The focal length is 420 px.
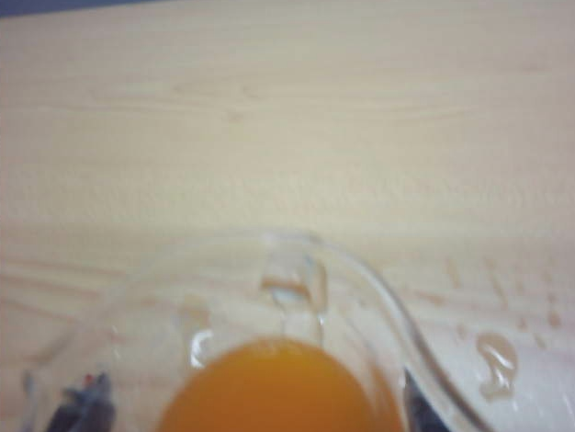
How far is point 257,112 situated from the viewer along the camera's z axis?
0.24m

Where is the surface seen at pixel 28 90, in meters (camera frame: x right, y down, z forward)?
(-0.194, -0.094, 0.315)

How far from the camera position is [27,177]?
0.23 meters

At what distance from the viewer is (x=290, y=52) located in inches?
11.54

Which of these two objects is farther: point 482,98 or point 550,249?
point 482,98

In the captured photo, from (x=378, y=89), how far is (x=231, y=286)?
14.9 centimetres

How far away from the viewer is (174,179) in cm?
20.5

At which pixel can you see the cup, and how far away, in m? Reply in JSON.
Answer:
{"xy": [298, 270], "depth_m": 0.151}

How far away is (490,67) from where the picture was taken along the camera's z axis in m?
0.24

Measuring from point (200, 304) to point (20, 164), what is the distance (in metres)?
0.16

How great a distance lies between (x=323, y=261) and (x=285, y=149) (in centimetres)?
7.7

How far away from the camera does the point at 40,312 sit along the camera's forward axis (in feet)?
0.52

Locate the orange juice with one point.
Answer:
[269,390]

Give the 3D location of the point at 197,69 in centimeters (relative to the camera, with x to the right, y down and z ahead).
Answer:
(-6.4, -10.4, 29.7)

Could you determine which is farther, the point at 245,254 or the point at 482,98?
the point at 482,98

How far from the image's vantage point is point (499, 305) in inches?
5.13

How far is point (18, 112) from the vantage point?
288 mm

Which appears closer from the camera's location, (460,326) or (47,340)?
(460,326)

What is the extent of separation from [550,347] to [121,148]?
216 millimetres
